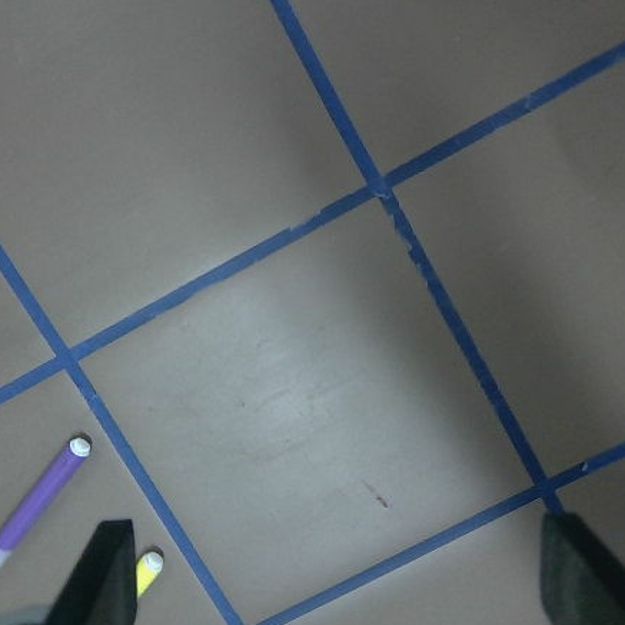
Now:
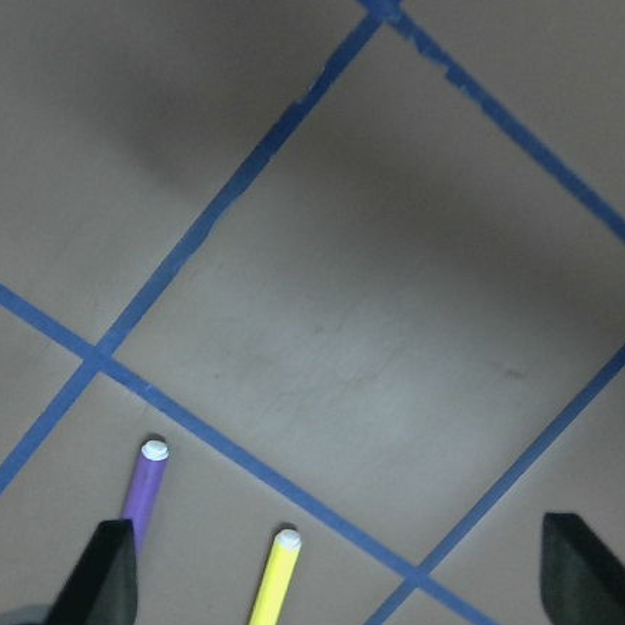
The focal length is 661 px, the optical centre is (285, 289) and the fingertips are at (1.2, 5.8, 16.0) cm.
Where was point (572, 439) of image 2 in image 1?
[412, 574]
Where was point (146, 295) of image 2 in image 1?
[122, 326]
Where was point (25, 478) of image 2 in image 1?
out of view
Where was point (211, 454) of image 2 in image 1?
[121, 467]
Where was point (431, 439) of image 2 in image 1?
[294, 528]
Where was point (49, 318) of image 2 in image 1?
[44, 314]
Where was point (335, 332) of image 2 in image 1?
[253, 411]
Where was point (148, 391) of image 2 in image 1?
[93, 399]
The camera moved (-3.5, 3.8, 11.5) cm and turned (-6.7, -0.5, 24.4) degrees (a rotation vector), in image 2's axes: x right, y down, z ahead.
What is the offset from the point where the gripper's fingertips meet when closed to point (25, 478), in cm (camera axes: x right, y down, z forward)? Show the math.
Match in image 1: out of view, so can't triangulate
Depth ≈ 34.7 cm
Right of the camera = (x - centre x) × depth / focal length = (25 - 285) × 34.7 / 661 = -13.6 cm
Down from the camera = (y - centre y) × depth / focal length = (478 - 289) × 34.7 / 661 = 9.9 cm
Offset = (right, down, depth) - fingertips = (-13.6, 9.9, 34.7) - (1.2, 5.8, 16.0) = (-14.8, 4.1, 18.7) cm
Would closing now pinch that exact spot? no
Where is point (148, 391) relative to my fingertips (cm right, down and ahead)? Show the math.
Match in image 1: (93, 399)
Lens distortion: small
Corrected for the turn = (93, 399) rotated by (6.7, 0.5, -24.4) degrees = (148, 389)
Disparity in y = 389 - 391 = -2 px, too small to triangulate
Depth ≈ 34.1 cm
Right of the camera = (x - centre x) × depth / focal length = (148 - 285) × 34.1 / 661 = -7.1 cm
Down from the camera = (y - centre y) × depth / focal length = (391 - 289) × 34.1 / 661 = 5.3 cm
Offset = (right, down, depth) - fingertips = (-7.1, 5.3, 34.1) - (1.2, 5.8, 16.0) = (-8.3, -0.5, 18.1) cm
Would closing now pinch that exact spot? no
